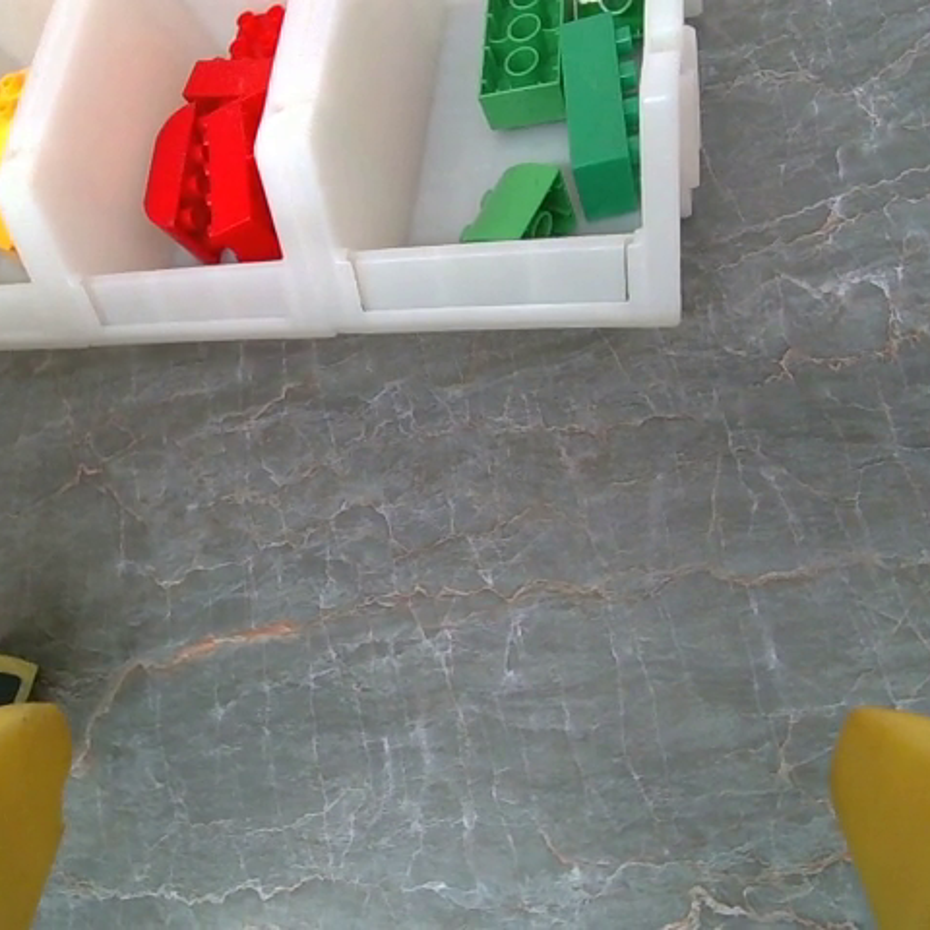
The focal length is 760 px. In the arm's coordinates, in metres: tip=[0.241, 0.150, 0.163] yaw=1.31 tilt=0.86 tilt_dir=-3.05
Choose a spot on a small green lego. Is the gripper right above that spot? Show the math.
Small green lego: at (518, 92)
Where the gripper would land: (640, 734)
Error right in the picture ≈ -0.021 m
Error up in the picture ≈ 0.223 m
Picture right, in the arm's axes = (cos(yaw), sin(yaw)) = (cos(1.31), sin(1.31)) = (0.258, 0.966)
Picture up, in the arm's axes = (-sin(yaw), cos(yaw)) = (-0.966, 0.258)
Move = error right · picture right + error up · picture up = -0.021 · (0.258, 0.966) + 0.223 · (-0.966, 0.258) = (-0.221, 0.037) m
New position = tip + move = (0.241, 0.150) + (-0.221, 0.037) = (0.020, 0.187) m
Distance to move = √((-0.221)² + 0.037²) = 0.224 m
Lined up (within 0.02 m)? 0.224 ≥ 0.02, so no
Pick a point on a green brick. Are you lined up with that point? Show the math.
Green brick: at (527, 204)
Where the gripper would land: (640, 734)
Error right in the picture ≈ -0.018 m
Error up in the picture ≈ 0.168 m
Picture right, in the arm's axes = (cos(yaw), sin(yaw)) = (cos(1.31), sin(1.31)) = (0.258, 0.966)
Picture up, in the arm's axes = (-sin(yaw), cos(yaw)) = (-0.966, 0.258)
Move = error right · picture right + error up · picture up = -0.018 · (0.258, 0.966) + 0.168 · (-0.966, 0.258) = (-0.167, 0.026) m
New position = tip + move = (0.241, 0.150) + (-0.167, 0.026) = (0.074, 0.176) m
Distance to move = √((-0.167)² + 0.026²) = 0.169 m
Lined up (within 0.02 m)? 0.169 ≥ 0.02, so no
